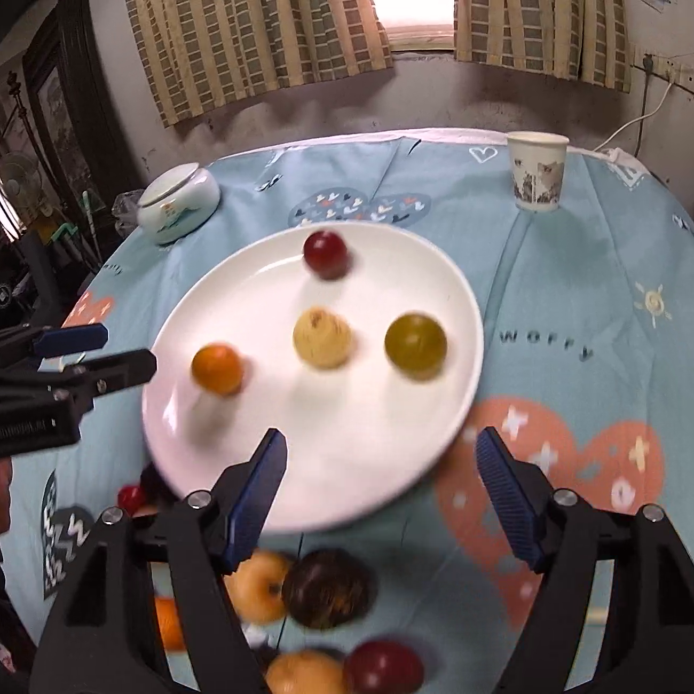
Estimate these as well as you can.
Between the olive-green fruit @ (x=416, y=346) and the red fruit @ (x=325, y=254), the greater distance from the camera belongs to the red fruit.
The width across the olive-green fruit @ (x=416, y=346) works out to 4.1 centimetres.
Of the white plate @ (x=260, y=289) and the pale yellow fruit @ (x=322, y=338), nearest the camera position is the pale yellow fruit.
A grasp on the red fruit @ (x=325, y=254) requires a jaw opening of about 3.7 centimetres.
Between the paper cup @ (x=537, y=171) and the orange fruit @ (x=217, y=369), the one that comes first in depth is the orange fruit.
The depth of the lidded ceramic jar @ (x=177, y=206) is 35.3 centimetres.
